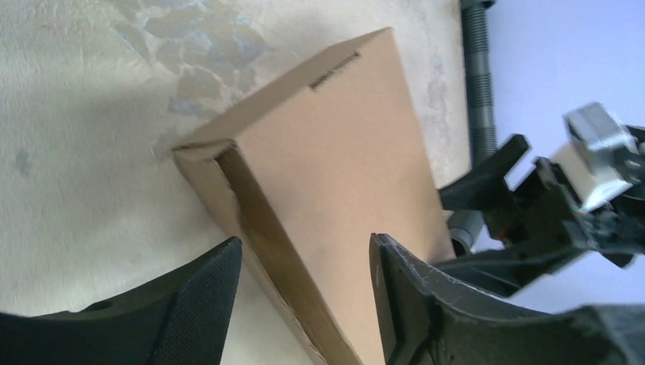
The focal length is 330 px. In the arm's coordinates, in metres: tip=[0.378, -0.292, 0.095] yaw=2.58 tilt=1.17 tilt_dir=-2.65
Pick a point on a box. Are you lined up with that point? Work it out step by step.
Box: at (305, 167)
Going straight down, the gripper lands at: (245, 233)
Offset right in the image ≈ 0.019 m
Offset up in the image ≈ 0.036 m
Image right, in the arm's axes = (cos(yaw), sin(yaw)) = (cos(2.58), sin(2.58)) = (-0.846, 0.533)
Image up, in the arm's axes = (-sin(yaw), cos(yaw)) = (-0.533, -0.846)
Move = offset right × image right + offset up × image up = 0.019 × (-0.846, 0.533) + 0.036 × (-0.533, -0.846) = (-0.035, -0.020) m
Goal = tip + move = (0.378, -0.292) + (-0.035, -0.020) = (0.343, -0.312) m
Length of the move = √((-0.035)² + (-0.020)²) = 0.040 m
Lined up (within 0.02 m)? 0.040 ≥ 0.02, so no
